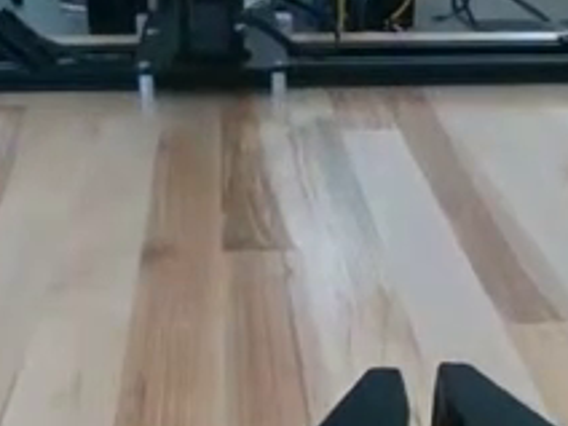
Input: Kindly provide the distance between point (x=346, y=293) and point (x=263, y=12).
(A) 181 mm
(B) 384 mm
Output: (B) 384 mm
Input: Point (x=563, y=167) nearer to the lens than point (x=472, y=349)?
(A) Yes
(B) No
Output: (B) No
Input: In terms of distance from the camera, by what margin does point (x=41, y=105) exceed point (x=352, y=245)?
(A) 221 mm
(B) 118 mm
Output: (A) 221 mm
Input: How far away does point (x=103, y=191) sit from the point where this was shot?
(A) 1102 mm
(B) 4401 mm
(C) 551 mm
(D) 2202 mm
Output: (C) 551 mm
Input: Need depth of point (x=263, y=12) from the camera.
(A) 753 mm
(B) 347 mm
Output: (A) 753 mm
